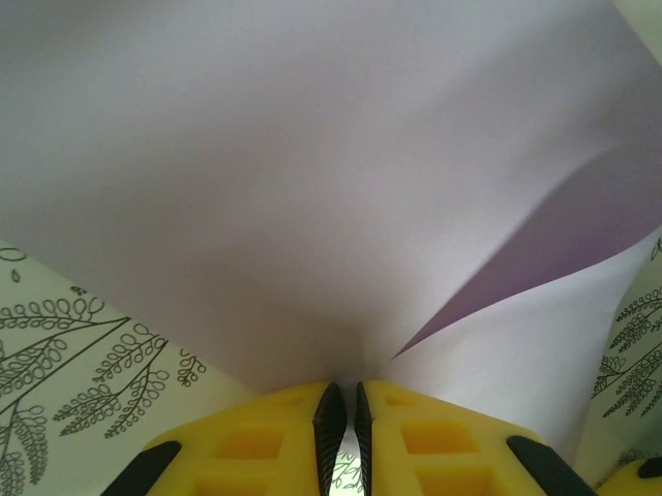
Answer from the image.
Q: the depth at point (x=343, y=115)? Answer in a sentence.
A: In camera coordinates, point (x=343, y=115) has a depth of 7.7 centimeters.
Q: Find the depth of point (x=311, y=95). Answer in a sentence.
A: Point (x=311, y=95) appears at a camera distance of 7.5 centimeters.
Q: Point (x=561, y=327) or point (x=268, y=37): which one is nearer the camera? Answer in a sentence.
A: Of the two, point (x=561, y=327) and point (x=268, y=37), the one nearest the camera is point (x=268, y=37).
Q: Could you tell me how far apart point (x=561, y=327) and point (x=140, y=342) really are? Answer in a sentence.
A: Measured in 3D, the distance from point (x=561, y=327) to point (x=140, y=342) is 9.8 centimeters.
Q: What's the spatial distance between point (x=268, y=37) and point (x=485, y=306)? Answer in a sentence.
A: Measured point to point, point (x=268, y=37) and point (x=485, y=306) are 7.3 centimeters apart.
